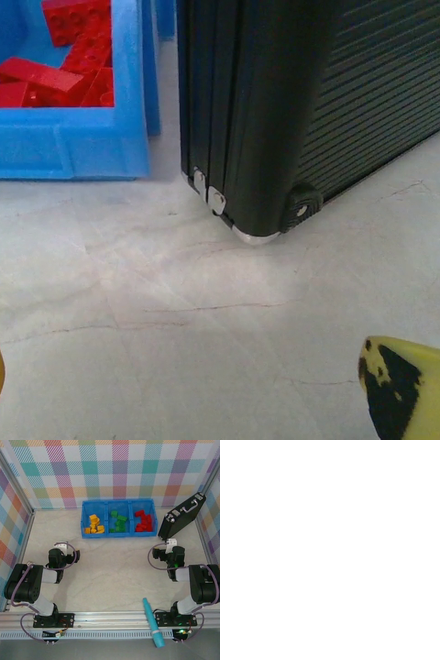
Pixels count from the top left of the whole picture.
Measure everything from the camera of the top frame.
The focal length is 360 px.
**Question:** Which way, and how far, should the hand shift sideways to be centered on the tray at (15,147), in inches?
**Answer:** Maybe 3 in to the left.

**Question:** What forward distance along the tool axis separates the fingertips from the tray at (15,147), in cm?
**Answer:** 11 cm ahead.

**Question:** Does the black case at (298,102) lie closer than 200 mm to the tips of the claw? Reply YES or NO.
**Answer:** YES

